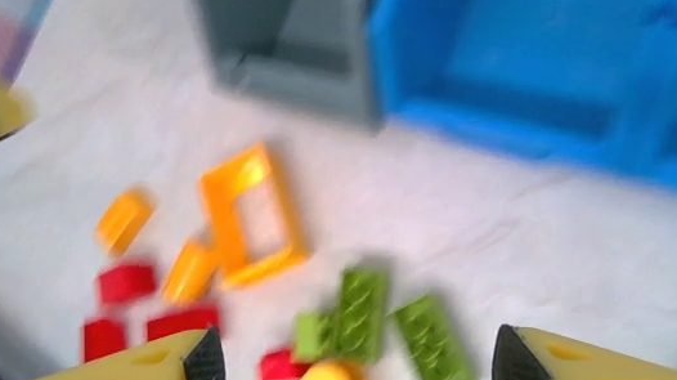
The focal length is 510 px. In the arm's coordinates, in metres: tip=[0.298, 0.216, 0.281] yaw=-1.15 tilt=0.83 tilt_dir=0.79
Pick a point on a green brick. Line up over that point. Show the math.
Green brick: at (442, 362)
Spot straight below the gripper: (508, 326)
Error right in the image ~ -0.042 m
Error up in the image ~ -0.022 m
Image right, in the arm's axes = (cos(yaw), sin(yaw)) = (cos(-1.15), sin(-1.15)) = (0.408, -0.913)
Image up, in the arm's axes = (-sin(yaw), cos(yaw)) = (0.913, 0.408)
Move = error right * image right + error up * image up = -0.042 * (0.408, -0.913) + (-0.022) * (0.913, 0.408) = (-0.037, 0.029) m
New position = tip + move = (0.298, 0.216) + (-0.037, 0.029) = (0.261, 0.245) m
Length of the move = sqrt((-0.037)**2 + 0.029**2) = 0.047 m
Lined up before the move (within 0.02 m)? 0.047 >= 0.02, so no
